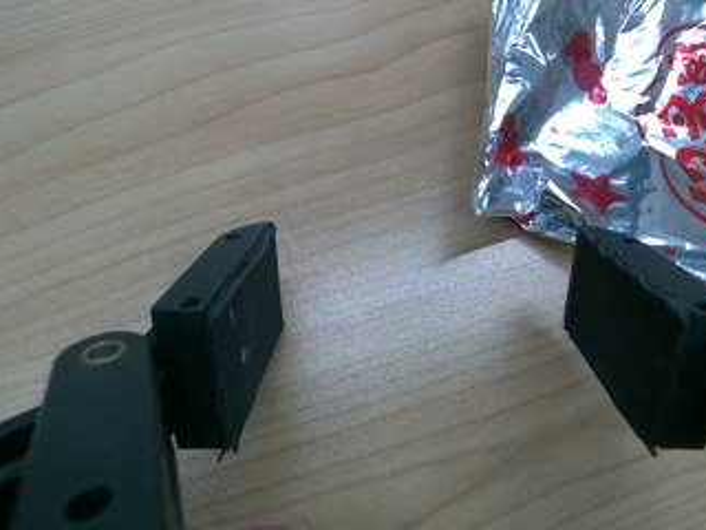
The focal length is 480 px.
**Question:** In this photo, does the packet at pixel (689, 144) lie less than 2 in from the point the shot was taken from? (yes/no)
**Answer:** no

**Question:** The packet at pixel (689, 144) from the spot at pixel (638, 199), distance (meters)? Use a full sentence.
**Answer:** The vector from the packet at pixel (689, 144) to the spot at pixel (638, 199) has a length of 0.027 m.

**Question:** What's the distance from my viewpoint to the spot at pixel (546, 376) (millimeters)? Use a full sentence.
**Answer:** From the lens, the spot at pixel (546, 376) is about 107 mm away.

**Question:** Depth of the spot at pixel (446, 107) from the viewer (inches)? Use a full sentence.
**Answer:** The estimated depth of the spot at pixel (446, 107) from the camera is 5.4 in.

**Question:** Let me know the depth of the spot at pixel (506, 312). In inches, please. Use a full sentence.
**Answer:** The distance from the camera to the spot at pixel (506, 312) is 4.4 in.

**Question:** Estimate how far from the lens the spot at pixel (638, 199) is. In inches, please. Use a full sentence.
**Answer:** The distance from the camera to the spot at pixel (638, 199) is 4.6 in.

